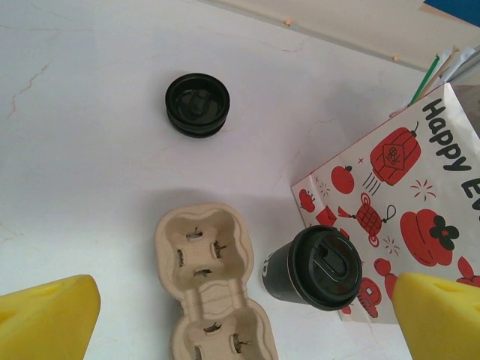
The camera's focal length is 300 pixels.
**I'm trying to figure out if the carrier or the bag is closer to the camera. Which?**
The bag

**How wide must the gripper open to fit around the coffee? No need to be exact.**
4 inches

